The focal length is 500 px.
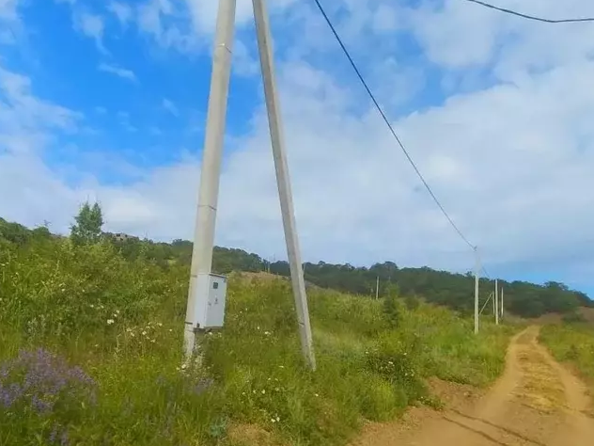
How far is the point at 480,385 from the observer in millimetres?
12462

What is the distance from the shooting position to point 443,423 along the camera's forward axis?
8.00 m

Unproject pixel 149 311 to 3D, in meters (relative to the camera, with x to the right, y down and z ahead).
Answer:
(-2.19, 1.33, 7.23)

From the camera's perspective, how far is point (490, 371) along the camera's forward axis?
14.9m

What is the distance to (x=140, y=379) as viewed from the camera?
463 centimetres

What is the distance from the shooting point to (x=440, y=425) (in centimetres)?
785

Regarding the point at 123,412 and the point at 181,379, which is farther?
the point at 181,379

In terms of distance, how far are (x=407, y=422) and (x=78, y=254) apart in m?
6.19

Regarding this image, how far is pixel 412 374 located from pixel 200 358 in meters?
4.99

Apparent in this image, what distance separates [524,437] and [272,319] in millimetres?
4565

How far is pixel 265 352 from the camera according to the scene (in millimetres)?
7205

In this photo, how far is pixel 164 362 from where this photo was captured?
17.1ft

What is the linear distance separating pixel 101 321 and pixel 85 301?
0.43 m

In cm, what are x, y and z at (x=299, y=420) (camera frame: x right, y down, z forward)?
(2, 225, 564)

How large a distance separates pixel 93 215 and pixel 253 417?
11.1 metres

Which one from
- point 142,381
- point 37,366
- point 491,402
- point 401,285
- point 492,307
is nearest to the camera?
point 37,366

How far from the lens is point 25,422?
305cm

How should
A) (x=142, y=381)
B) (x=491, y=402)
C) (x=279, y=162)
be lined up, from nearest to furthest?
(x=142, y=381), (x=279, y=162), (x=491, y=402)

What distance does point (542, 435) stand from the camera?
7.84 m

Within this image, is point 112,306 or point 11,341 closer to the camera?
point 11,341

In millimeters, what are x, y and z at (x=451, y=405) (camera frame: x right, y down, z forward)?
(2872, 3438, 9570)

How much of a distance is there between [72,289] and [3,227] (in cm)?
394

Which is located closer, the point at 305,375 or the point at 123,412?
the point at 123,412
